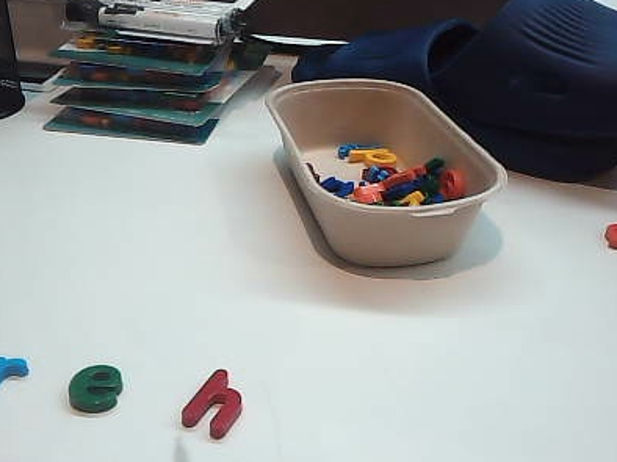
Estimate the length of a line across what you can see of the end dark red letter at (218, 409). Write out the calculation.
Actual size ≈ 2.2 cm
Opposite edges: (197, 391), (234, 422)
Size in the image = √((234 - 197)² + (422 - 391)²) = 48 px
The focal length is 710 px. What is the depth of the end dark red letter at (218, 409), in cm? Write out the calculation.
Distance = focal length · actual size / size in the image = 710 · 2.2 / 48 = 32.5 cm
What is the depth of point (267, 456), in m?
0.286
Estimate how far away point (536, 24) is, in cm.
47.6
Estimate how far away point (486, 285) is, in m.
0.390
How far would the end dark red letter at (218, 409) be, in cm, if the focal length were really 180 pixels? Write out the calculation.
Distance = focal length · actual size / size in the image = 180 · 2.2 / 48 = 8.3 cm
